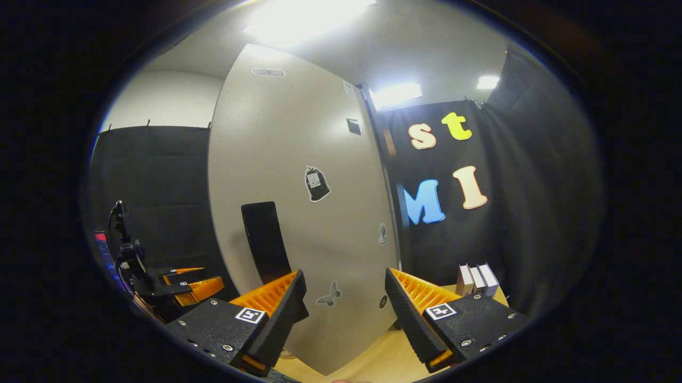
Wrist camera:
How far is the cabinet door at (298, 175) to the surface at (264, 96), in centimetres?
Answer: Estimated: 13.3 centimetres.
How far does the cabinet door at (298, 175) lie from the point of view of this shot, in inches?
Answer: About 7.8 inches.
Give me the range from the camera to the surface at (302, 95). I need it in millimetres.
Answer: 223 millimetres from the camera.
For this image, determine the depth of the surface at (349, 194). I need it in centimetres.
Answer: 26.9 centimetres, roughly.
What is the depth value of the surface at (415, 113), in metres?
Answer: Estimated at 1.117 metres.
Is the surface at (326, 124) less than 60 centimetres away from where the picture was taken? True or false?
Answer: true
